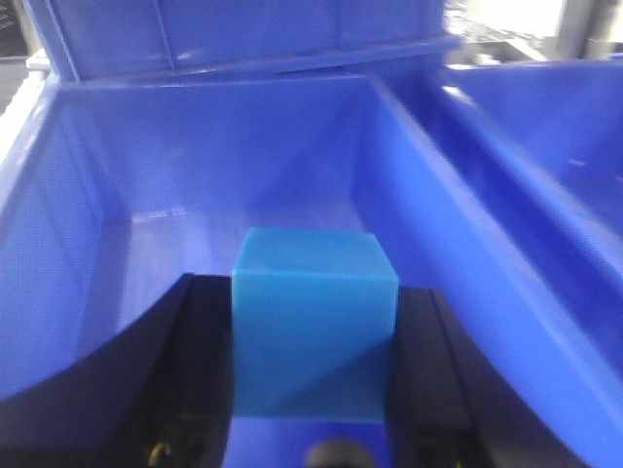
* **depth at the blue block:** 10 cm
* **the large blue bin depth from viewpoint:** 56 cm
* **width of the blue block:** 3 cm
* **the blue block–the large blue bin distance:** 50 cm
